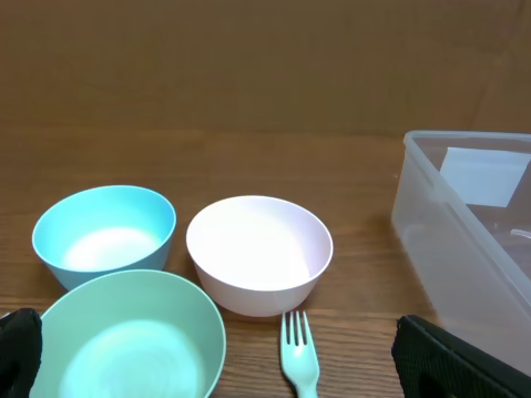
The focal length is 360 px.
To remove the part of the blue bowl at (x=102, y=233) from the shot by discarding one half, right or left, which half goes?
Left.
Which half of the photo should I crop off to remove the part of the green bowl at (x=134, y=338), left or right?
Left.
